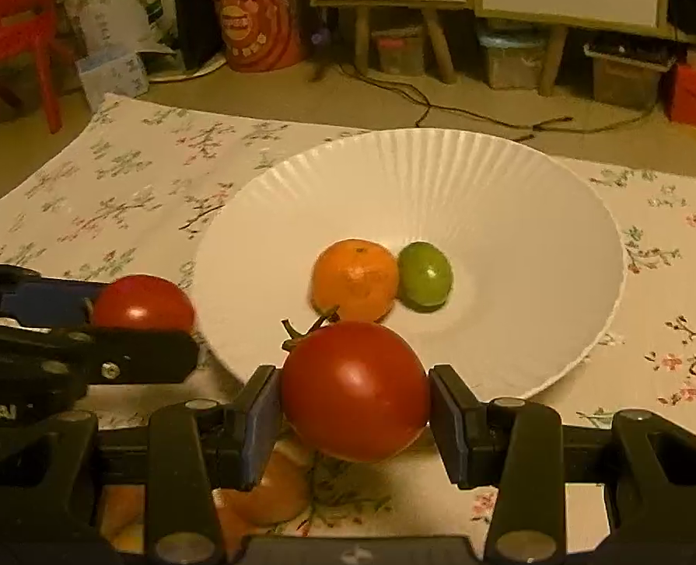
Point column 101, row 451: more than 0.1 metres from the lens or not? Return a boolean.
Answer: false
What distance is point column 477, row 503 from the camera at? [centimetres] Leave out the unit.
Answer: 21.2
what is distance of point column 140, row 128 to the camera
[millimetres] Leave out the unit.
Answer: 507
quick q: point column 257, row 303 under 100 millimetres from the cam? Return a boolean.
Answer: false
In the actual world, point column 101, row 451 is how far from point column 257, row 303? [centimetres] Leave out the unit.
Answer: 19.7
